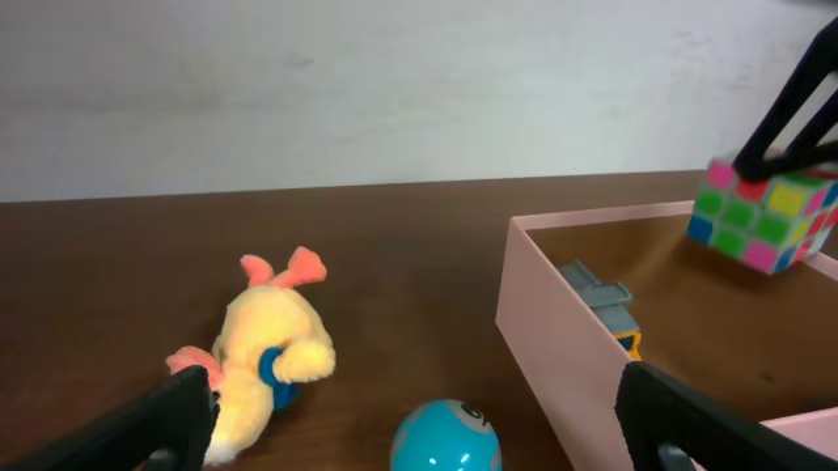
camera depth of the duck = 27 centimetres
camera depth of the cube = 25 centimetres
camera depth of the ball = 21 centimetres
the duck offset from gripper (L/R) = left 9 centimetres
